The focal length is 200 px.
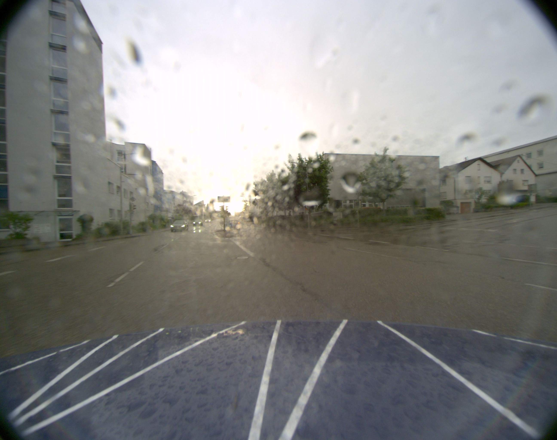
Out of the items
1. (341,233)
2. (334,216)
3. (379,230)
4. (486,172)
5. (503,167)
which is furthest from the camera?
(503,167)

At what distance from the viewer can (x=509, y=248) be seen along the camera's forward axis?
9519 millimetres

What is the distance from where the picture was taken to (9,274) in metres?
6.39

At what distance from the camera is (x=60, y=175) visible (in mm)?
16672

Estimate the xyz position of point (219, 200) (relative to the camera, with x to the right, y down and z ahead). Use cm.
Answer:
(-691, -248, 2234)

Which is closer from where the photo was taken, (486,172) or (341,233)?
(341,233)

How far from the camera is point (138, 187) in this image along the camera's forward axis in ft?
111

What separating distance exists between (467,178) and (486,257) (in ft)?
145

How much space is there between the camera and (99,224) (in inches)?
791

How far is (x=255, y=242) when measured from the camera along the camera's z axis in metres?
13.6

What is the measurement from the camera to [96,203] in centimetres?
1962

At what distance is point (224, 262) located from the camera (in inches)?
298

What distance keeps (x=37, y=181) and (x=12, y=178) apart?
55.0 inches

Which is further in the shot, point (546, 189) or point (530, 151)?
point (530, 151)

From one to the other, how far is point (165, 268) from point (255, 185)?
121ft

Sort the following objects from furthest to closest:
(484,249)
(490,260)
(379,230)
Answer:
(379,230)
(484,249)
(490,260)

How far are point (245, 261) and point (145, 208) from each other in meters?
35.1

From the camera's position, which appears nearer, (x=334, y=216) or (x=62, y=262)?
(x=62, y=262)

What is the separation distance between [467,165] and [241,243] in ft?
171

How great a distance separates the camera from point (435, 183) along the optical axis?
3643cm

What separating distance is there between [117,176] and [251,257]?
27.7 m

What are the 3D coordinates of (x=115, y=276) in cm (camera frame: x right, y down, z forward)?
(-495, 163, 588)

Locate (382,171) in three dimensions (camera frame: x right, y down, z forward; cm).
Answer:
(1217, -605, 2321)
